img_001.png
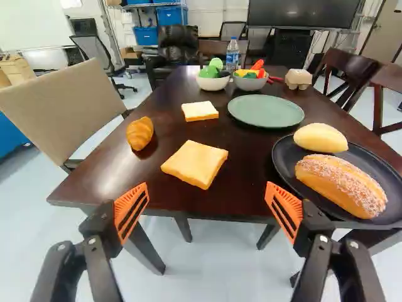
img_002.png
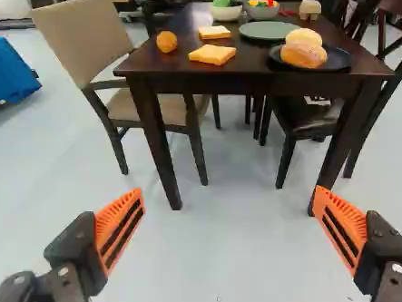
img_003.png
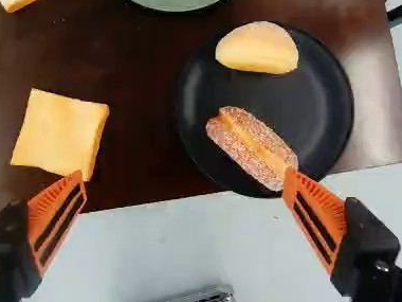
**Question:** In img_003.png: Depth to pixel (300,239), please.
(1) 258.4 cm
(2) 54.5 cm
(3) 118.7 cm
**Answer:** 3

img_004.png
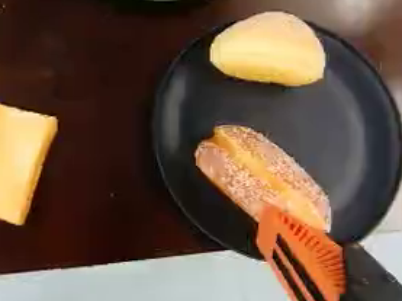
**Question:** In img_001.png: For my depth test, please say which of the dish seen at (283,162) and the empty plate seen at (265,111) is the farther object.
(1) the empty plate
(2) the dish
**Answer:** 1

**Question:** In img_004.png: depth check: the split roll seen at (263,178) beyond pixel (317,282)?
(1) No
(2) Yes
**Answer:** 2

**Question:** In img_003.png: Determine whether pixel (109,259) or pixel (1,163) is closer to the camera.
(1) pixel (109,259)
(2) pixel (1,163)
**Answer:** 2

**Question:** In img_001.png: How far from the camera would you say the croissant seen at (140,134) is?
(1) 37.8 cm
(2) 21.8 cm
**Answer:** 1

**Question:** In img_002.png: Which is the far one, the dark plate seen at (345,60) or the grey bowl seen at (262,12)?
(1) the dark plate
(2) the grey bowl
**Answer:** 2

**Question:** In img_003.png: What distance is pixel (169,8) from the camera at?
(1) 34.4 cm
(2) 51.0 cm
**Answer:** 1

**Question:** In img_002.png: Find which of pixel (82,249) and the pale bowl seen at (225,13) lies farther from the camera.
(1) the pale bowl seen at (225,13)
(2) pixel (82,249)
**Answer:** 1

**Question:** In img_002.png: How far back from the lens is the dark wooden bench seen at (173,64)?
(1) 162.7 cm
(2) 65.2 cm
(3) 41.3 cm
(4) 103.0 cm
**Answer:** 2

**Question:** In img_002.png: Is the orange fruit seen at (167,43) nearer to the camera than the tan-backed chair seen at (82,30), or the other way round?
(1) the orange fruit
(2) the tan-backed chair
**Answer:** 1

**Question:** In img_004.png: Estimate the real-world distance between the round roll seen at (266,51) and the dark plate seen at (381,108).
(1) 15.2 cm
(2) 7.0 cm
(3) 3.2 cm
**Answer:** 1

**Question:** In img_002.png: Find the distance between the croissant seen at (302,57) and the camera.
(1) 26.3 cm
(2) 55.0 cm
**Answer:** 2

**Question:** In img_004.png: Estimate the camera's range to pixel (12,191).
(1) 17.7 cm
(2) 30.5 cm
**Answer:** 2

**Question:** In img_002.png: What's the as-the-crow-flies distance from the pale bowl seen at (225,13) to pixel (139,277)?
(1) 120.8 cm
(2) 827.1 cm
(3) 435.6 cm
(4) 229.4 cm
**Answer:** 1

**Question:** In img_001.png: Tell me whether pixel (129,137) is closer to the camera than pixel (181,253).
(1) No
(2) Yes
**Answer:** 2

